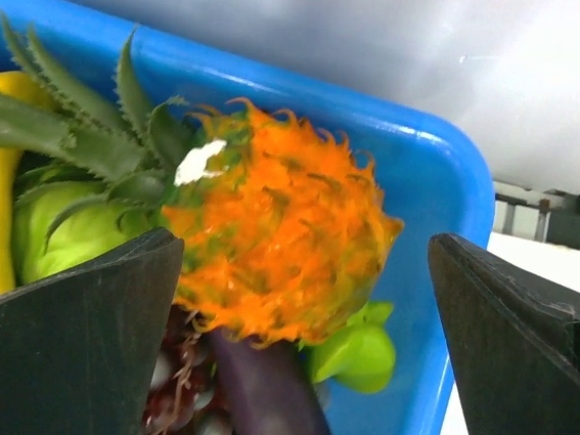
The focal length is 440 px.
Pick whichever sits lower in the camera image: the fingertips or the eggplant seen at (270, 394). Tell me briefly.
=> In the camera image, the eggplant seen at (270, 394) appears lower than the fingertips.
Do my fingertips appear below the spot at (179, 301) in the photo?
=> No.
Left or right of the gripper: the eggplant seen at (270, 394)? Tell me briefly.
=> Left, no doubt.
